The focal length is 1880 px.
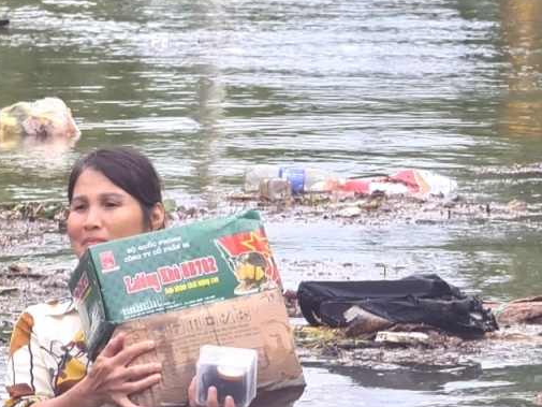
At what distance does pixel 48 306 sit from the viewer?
4.31 m

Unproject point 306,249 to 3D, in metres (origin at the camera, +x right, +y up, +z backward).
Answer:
(0.17, -0.22, -8.86)

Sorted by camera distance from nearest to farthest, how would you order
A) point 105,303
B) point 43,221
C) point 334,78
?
point 105,303 < point 43,221 < point 334,78

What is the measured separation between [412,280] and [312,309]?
406 mm

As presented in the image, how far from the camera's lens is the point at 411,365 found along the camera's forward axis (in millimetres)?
6842

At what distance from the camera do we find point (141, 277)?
13.2 ft

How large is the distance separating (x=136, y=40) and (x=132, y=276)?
1372cm

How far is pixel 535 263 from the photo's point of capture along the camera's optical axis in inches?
334

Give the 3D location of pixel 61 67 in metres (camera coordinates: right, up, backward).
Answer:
(-1.73, 1.13, -15.65)

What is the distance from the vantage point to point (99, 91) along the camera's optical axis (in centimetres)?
1429

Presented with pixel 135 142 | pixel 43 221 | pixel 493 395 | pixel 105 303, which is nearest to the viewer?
pixel 105 303

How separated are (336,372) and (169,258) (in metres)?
2.81

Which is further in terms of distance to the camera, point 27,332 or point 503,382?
point 503,382

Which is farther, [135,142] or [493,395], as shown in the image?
[135,142]

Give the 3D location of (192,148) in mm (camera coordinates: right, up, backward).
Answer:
(-489, 341, -11766)

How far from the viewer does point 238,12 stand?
19878mm

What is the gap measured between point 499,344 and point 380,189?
10.6 feet

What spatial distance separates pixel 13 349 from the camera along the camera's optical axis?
4284 millimetres

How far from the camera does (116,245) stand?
399cm

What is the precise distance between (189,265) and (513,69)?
39.2ft

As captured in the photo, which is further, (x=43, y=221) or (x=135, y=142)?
(x=135, y=142)

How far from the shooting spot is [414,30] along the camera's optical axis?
60.4 ft

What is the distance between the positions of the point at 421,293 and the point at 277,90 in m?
7.28
